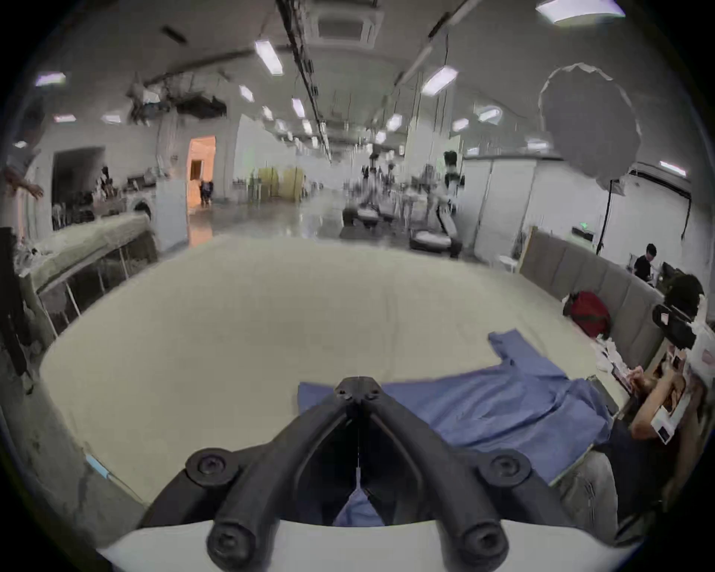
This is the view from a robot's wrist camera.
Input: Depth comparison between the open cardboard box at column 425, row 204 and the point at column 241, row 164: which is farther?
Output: No open cardboard box in this image.
